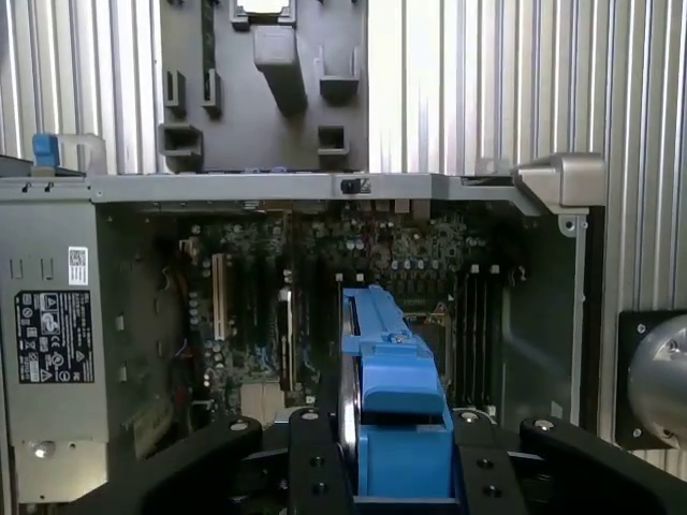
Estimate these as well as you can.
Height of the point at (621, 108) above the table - 0.0 centimetres.
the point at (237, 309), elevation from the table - 2.4 centimetres.
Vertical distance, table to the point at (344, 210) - 2.9 centimetres.
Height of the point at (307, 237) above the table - 2.3 centimetres.
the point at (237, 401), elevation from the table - 2.2 centimetres.
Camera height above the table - 45.0 centimetres.
